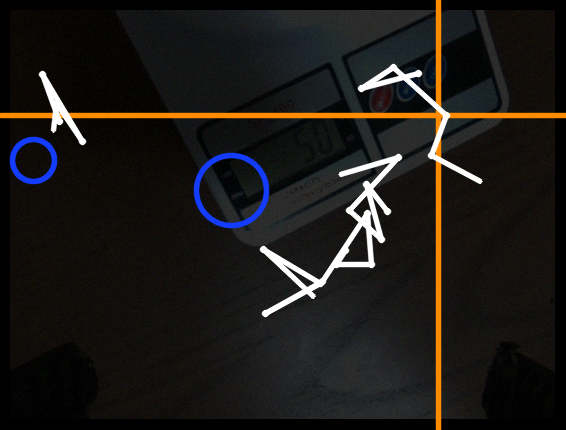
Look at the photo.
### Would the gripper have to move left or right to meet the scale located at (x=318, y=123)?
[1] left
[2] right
2

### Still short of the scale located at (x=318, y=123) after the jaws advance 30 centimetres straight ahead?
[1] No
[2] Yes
1

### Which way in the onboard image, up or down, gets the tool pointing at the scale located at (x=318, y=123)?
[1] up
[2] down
1

